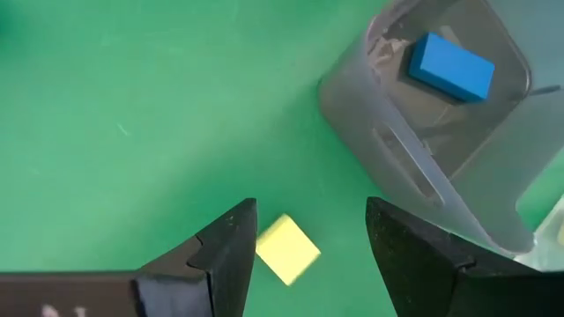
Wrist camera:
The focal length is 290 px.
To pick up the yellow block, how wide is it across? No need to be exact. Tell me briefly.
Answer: About 35 millimetres across.
